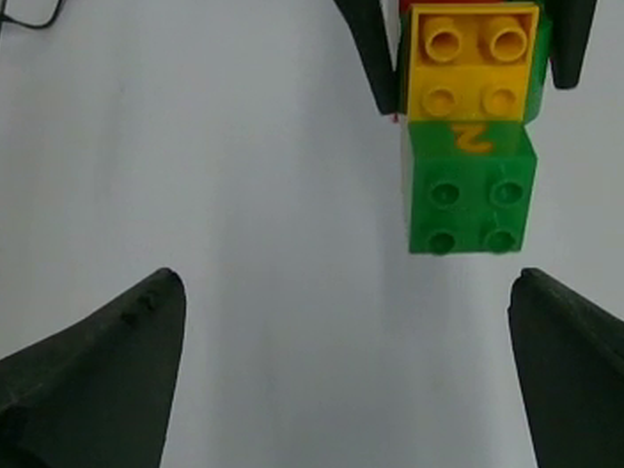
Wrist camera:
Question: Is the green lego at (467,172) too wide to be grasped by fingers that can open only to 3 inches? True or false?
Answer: False

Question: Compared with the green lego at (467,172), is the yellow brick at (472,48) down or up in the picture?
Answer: Up

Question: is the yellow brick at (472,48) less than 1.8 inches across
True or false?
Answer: True

